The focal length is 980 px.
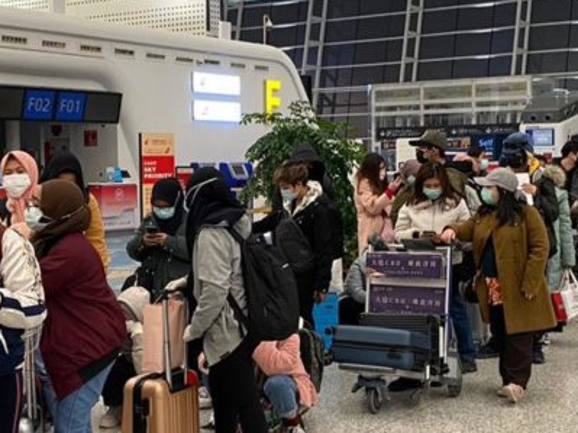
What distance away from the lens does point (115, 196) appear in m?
11.8

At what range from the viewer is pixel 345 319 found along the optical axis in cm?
704

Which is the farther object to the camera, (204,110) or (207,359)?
(204,110)

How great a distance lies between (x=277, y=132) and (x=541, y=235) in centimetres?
286

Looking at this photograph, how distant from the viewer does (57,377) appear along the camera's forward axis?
3562mm

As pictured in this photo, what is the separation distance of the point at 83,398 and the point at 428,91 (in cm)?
1837

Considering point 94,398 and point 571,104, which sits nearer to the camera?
point 94,398

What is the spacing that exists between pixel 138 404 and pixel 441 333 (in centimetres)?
244

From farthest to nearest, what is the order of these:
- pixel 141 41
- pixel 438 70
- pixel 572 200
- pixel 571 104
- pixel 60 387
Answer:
pixel 438 70 > pixel 571 104 > pixel 141 41 > pixel 572 200 > pixel 60 387

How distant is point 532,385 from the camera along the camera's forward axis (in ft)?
21.6

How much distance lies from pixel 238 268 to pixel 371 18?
2833cm

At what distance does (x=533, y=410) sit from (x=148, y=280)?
2.47 meters

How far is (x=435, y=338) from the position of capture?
6.04m

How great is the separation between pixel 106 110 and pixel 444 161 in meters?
6.46

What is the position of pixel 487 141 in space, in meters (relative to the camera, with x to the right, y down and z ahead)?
(3.53, -1.34, 17.53)

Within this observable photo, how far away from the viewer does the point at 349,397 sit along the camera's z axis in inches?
249

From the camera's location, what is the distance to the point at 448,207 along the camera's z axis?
21.3ft

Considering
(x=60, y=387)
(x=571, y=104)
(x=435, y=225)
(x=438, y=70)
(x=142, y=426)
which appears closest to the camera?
(x=60, y=387)

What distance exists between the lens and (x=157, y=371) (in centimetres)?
426

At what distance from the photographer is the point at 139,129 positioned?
12.7m

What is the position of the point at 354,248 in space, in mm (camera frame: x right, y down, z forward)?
(585, 287, 8801)

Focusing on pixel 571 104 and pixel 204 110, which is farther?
pixel 571 104

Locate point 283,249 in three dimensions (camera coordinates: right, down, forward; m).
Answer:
(-0.04, 0.21, 6.07)
